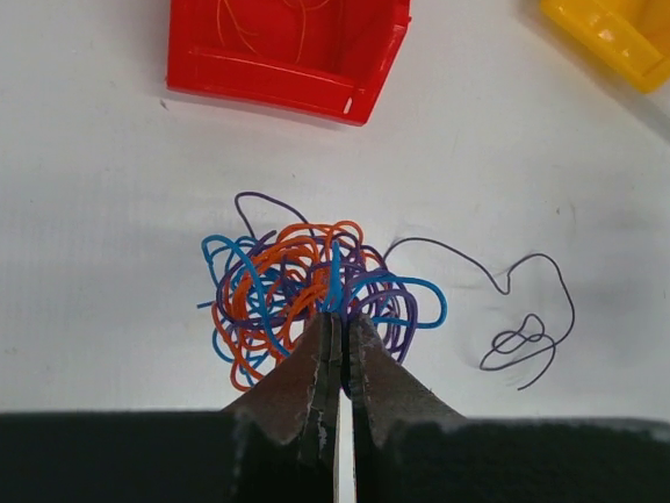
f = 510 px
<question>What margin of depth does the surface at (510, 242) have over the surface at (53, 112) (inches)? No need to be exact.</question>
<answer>~4 in.</answer>
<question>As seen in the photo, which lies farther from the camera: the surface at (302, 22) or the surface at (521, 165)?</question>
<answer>The surface at (521, 165).</answer>
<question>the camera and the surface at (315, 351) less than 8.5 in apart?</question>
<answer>Yes.</answer>
